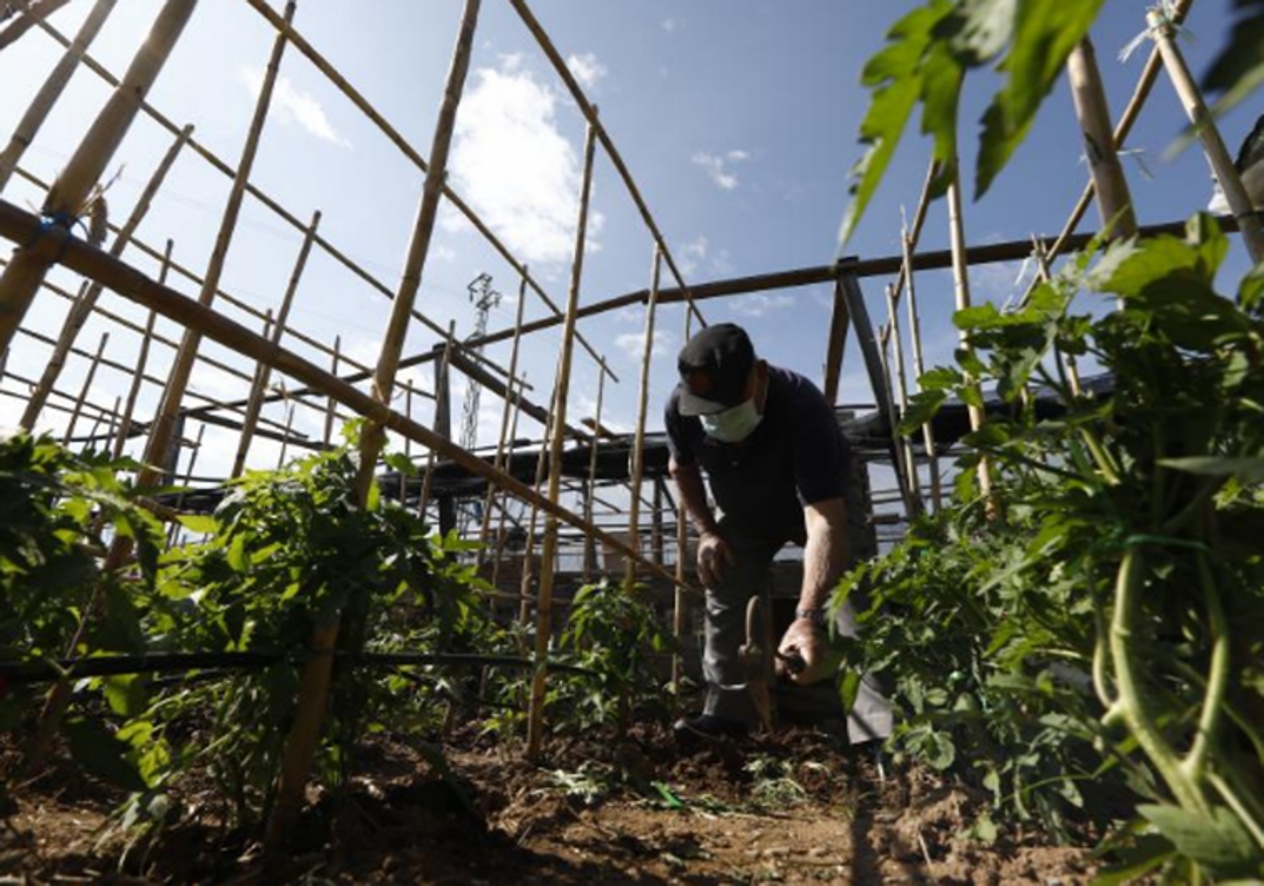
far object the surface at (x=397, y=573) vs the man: The man
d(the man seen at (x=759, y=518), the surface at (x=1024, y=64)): 192.9 centimetres
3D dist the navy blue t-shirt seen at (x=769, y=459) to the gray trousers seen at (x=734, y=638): 61.5 centimetres
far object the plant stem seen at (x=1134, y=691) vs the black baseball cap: The black baseball cap
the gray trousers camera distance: 242.2 centimetres
